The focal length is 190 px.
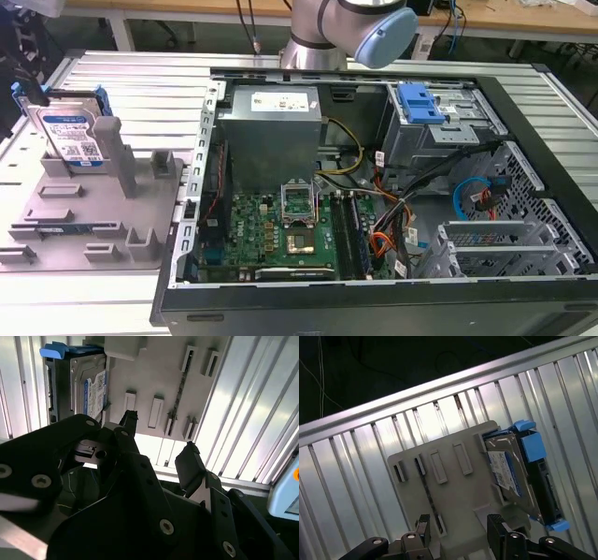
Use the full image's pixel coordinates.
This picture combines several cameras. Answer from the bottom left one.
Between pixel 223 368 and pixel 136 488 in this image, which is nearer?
pixel 136 488

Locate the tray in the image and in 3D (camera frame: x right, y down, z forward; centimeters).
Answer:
(154, 373), at (0.9, -11.6, 29.4)

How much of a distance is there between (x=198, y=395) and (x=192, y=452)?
199mm

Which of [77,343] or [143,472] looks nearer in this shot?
[143,472]

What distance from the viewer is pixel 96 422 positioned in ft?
0.352

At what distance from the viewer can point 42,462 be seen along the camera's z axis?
6.7 cm

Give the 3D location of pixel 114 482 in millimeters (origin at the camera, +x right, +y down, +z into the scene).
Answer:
(-17, 18, 94)

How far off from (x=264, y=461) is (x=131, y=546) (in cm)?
39.9

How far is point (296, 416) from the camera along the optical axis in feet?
1.081

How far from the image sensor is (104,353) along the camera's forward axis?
24.4cm

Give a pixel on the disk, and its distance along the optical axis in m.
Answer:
(88, 387), 0.205 m

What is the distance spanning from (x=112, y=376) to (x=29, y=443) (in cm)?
25.1

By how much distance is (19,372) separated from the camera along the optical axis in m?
0.306

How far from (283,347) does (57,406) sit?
32.8 centimetres

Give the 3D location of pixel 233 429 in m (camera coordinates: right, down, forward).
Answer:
(0.159, -0.034, 0.346)

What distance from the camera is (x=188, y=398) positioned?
12.30 inches

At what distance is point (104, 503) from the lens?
0.072 m

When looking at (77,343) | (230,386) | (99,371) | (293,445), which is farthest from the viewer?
(293,445)

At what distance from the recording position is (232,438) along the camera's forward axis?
0.355 metres
